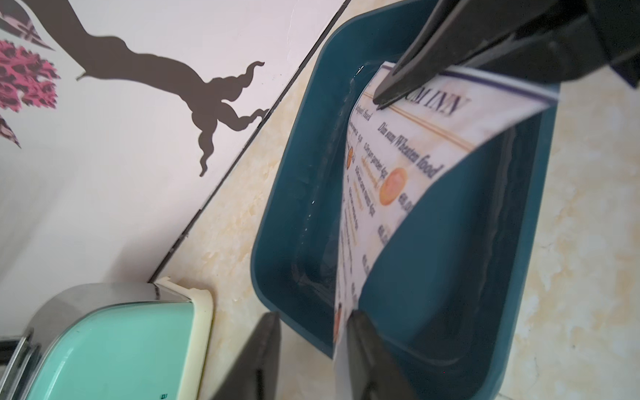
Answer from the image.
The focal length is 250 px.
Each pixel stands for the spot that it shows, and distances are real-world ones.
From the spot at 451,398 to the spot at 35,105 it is 22.1 in.
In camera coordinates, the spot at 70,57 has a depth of 12.4 in.
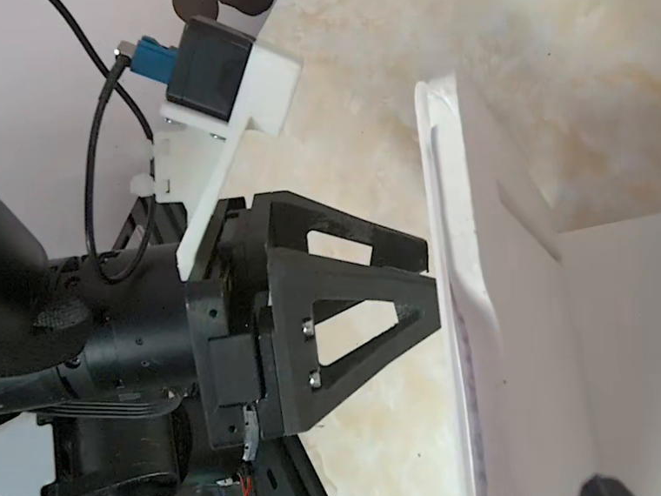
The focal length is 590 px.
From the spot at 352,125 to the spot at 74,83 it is 11.9 in.
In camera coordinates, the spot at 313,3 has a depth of 20.6 in.
